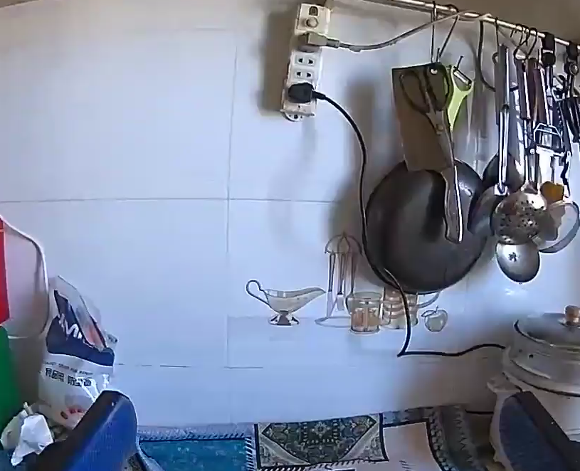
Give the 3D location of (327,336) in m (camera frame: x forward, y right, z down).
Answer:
(0.762, 0.065, 0.178)

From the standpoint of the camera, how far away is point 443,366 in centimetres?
79.2

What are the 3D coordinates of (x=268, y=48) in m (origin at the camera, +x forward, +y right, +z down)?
(0.700, -0.040, -0.321)

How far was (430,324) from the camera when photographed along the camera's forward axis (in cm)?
77.9

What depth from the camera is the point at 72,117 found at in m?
0.68

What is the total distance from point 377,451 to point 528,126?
0.66 meters

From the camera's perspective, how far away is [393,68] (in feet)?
2.19

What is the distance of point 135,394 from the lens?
737 millimetres

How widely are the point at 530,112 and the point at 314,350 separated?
1.878 ft

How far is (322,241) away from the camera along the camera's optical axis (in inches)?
29.30

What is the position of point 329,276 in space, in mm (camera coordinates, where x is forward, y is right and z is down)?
(752, 67, 70)

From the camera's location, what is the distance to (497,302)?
79.0cm

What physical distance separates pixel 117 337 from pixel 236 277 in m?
0.24

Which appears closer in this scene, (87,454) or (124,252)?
(87,454)

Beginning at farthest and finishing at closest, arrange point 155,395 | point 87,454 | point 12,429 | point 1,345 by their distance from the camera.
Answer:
1. point 155,395
2. point 1,345
3. point 12,429
4. point 87,454

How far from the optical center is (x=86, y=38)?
2.185ft

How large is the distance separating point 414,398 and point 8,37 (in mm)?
1064

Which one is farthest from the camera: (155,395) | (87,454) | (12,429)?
(155,395)

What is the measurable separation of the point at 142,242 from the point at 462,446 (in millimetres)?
691

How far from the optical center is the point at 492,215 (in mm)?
686

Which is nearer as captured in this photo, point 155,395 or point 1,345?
point 1,345

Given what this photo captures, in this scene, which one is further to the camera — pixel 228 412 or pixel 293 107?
pixel 228 412

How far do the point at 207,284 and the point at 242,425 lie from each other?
0.27 metres
